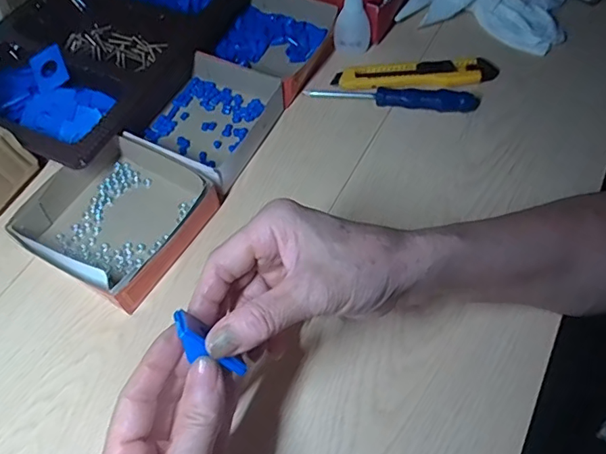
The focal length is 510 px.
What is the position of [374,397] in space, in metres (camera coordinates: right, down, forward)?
(0.049, 0.118, 0.350)

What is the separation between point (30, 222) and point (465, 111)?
1.284 ft

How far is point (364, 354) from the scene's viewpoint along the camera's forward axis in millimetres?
365

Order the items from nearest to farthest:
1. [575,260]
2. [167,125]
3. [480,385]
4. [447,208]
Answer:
[575,260], [480,385], [447,208], [167,125]

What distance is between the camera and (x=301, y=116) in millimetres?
484

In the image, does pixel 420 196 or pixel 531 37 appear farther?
pixel 531 37

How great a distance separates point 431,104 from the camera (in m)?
0.467

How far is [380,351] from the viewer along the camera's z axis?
366mm

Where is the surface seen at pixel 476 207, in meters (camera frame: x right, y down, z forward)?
(0.148, -0.016, 0.434)

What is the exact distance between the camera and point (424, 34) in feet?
1.742

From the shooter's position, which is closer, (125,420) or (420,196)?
(125,420)

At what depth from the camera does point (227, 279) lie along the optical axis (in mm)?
304

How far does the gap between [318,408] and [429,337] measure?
0.096 metres

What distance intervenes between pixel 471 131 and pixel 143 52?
339mm

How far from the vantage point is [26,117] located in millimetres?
458

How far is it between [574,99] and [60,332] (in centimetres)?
49.7

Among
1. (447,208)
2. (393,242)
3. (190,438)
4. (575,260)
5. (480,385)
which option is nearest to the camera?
(190,438)

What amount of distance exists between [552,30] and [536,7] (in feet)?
0.128

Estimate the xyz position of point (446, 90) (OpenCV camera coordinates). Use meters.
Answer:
(0.132, -0.126, 0.468)

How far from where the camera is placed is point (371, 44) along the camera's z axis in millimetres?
515

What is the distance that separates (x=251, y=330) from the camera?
0.265 m

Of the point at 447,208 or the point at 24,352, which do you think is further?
the point at 447,208

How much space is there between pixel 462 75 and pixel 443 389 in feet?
0.967
